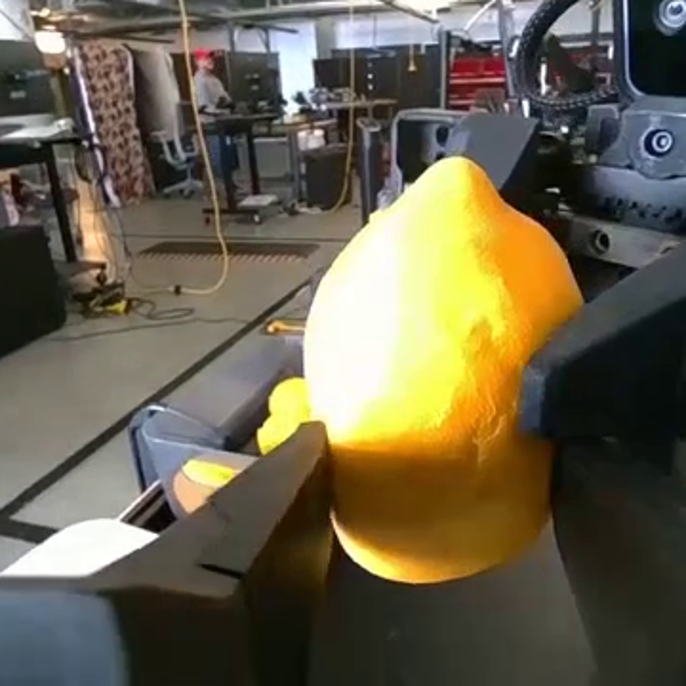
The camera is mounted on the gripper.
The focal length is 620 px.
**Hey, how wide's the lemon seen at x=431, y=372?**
About 38mm.

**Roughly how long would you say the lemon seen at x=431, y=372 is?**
About 74mm.

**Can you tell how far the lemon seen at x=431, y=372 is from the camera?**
About 94mm.

